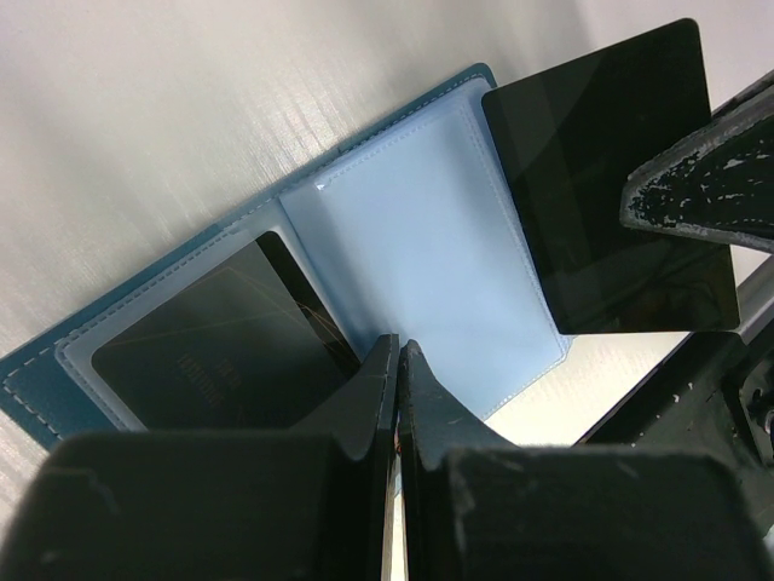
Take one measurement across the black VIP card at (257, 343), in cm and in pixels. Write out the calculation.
Physical span ≈ 5.4 cm
Edges: (142, 422), (320, 300)
Span in pixels = √((320 − 142)² + (422 − 300)²) = 216 px
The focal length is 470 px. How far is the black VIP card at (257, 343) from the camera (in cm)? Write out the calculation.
Depth = focal length × physical span ÷ span in pixels = 470 × 5.4 ÷ 216 = 11.8 cm
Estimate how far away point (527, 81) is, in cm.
13.0
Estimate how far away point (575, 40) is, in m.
0.167
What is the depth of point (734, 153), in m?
0.105
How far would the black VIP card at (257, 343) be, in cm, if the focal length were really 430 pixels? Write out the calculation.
Depth = focal length × physical span ÷ span in pixels = 430 × 5.4 ÷ 216 = 10.8 cm
